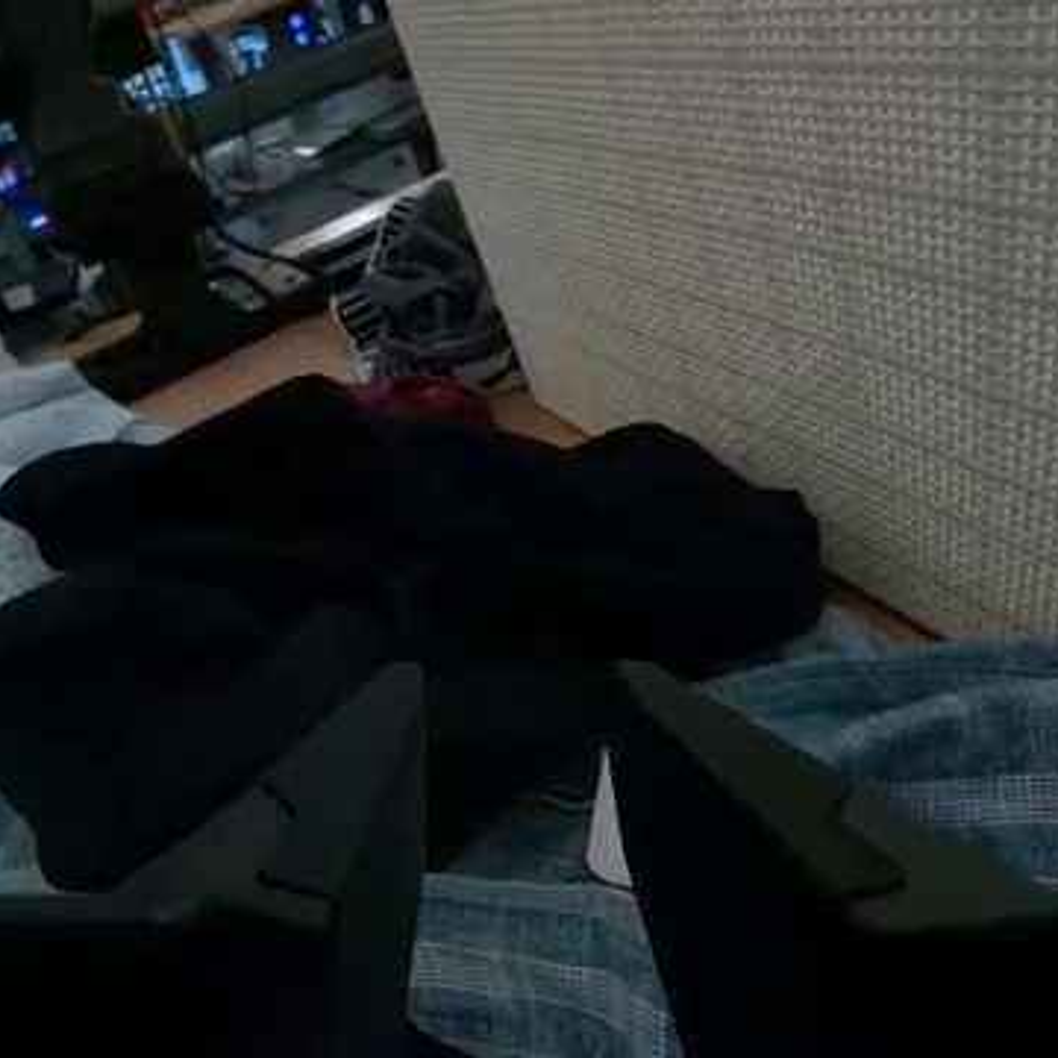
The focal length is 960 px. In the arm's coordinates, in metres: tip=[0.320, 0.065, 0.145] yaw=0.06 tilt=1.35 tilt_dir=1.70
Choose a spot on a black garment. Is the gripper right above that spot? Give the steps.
Black garment: at (321, 542)
Where the gripper would land: (642, 1010)
Gap right in the image ≈ -0.047 m
Gap up in the image ≈ 0.097 m
Image right, in the arm's axes = (cos(yaw), sin(yaw)) = (cos(0.06), sin(0.06)) = (0.998, 0.060)
Image up, in the arm's axes = (-sin(yaw), cos(yaw)) = (-0.060, 0.998)
Move = gap right · image right + gap up · image up = -0.047 · (0.998, 0.060) + 0.097 · (-0.060, 0.998) = (-0.053, 0.094) m
New position = tip + move = (0.320, 0.065) + (-0.053, 0.094) = (0.267, 0.159) m
Length of the move = √((-0.053)² + 0.094²) = 0.108 m
Lined up (within 0.02 m)? 0.108 ≥ 0.02, so no
